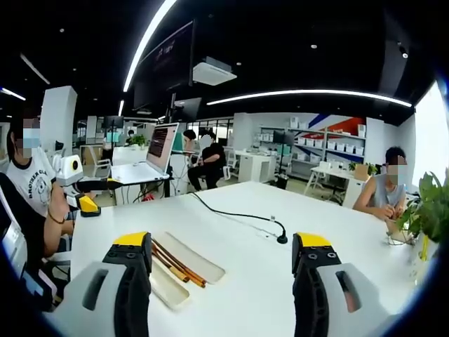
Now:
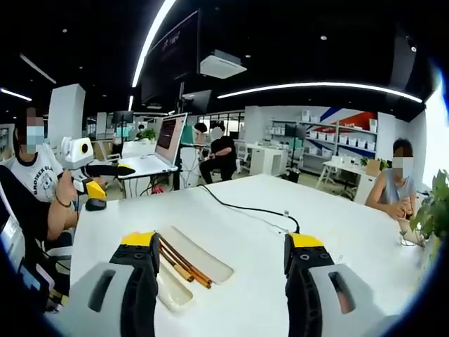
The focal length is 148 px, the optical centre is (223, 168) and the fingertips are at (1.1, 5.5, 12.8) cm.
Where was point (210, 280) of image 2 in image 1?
[204, 281]
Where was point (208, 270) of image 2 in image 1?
[202, 272]
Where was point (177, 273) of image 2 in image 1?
[172, 274]
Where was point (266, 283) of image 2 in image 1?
[258, 284]
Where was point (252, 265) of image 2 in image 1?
[242, 266]
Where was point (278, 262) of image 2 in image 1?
[267, 264]
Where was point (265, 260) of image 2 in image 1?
[254, 262]
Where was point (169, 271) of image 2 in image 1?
[165, 272]
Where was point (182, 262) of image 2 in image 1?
[177, 264]
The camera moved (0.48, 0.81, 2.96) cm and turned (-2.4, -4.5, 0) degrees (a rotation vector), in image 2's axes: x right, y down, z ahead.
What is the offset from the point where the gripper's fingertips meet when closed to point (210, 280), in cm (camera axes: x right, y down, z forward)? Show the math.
In image 1: (204, 281)
Lens distortion: too large to triangulate
Depth ~ 23.4 cm
Right of the camera ~ -2.5 cm
Down from the camera ~ 22.8 cm
From the fingertips = (right, down, depth) - fingertips = (-2.5, 22.8, 23.4) - (1.1, 5.5, 12.8) = (-3.6, 17.3, 10.6) cm
Would closing now pinch that exact spot? no
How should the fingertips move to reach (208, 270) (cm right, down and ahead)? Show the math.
In image 1: (202, 272)
Lens distortion: too large to triangulate
Depth ~ 26.2 cm
Right of the camera ~ -3.3 cm
Down from the camera ~ 22.1 cm
From the fingertips = (right, down, depth) - fingertips = (-3.3, 22.1, 26.2) - (1.1, 5.5, 12.8) = (-4.4, 16.6, 13.4) cm
Would closing now pinch that exact spot? no
